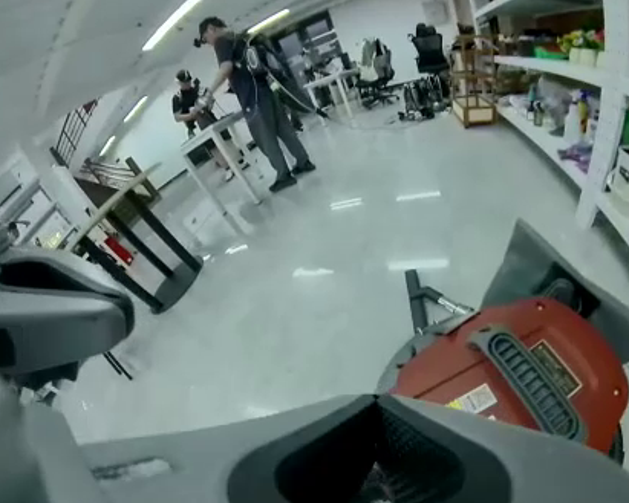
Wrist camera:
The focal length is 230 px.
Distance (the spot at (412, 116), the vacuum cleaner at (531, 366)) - 281.2cm
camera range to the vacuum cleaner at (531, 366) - 10.9cm
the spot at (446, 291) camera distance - 66.9cm
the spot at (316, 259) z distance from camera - 113.4cm
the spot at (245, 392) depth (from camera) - 77.3cm
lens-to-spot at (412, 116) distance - 224.7cm
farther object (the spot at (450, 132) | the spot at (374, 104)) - the spot at (374, 104)
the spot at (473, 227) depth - 81.3cm
